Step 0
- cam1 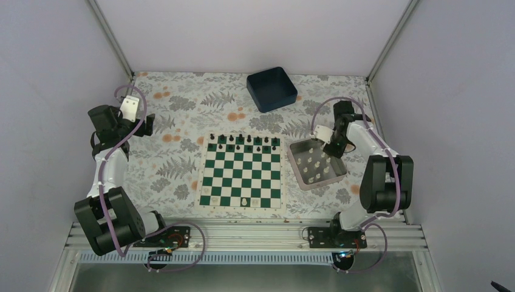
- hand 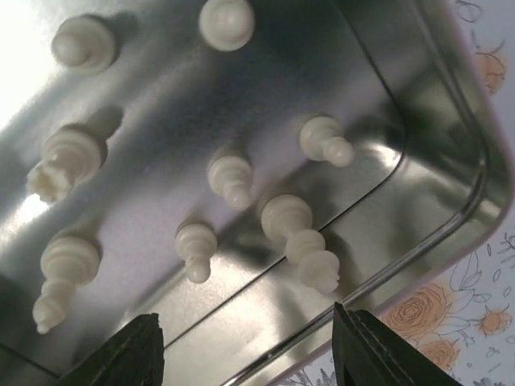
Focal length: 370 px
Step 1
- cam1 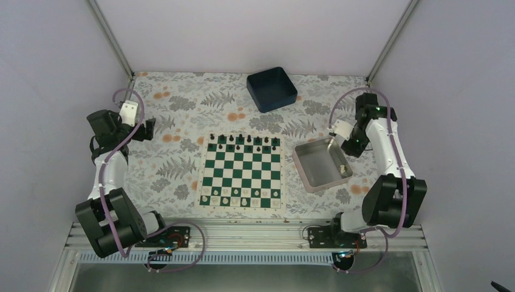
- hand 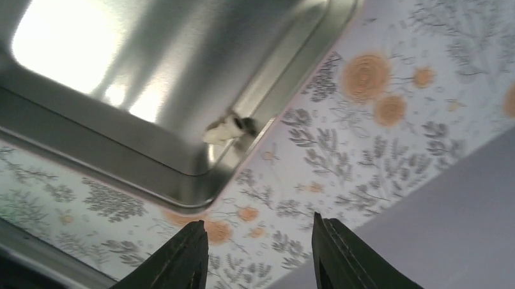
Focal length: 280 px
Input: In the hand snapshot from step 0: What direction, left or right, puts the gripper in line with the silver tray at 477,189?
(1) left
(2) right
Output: 2
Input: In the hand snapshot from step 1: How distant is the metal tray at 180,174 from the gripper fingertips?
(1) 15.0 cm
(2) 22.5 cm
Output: 1
